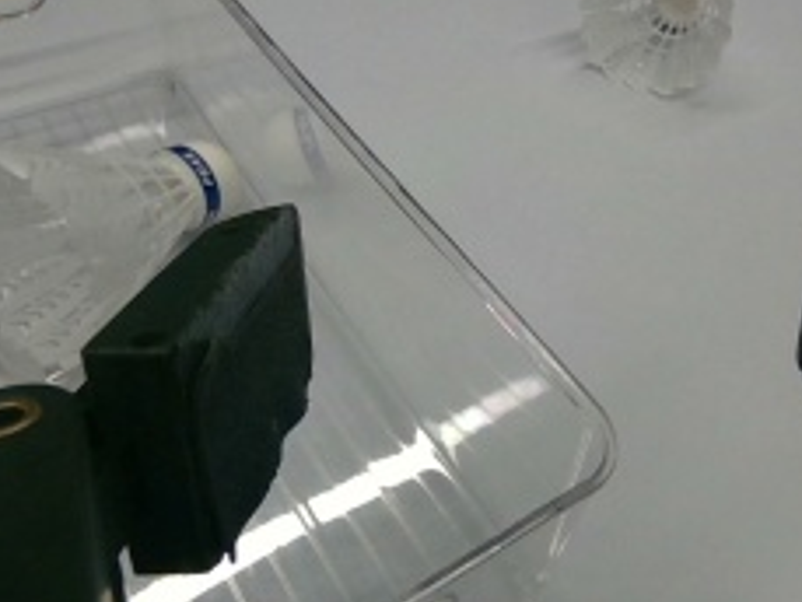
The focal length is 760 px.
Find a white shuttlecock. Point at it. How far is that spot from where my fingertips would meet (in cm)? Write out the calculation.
Where the fingertips would meet: at (537, 254), depth ≈ 10.8 cm
White shuttlecock: at (656, 1), depth ≈ 32.5 cm
Forward = object depth - fingertip depth = 32.5 - 10.8 = 21.7 cm
Right of the fingertips ≈ 6.0 cm
Down from the fingertips ≈ -11.8 cm
Total distance = sqrt(forward^2 + right^2 + down^2) = sqrt(21.7^2 + 6.0^2 + (-11.8)^2) = 25.4 cm
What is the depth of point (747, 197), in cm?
29.7
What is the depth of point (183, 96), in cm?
29.9
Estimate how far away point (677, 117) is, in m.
0.330
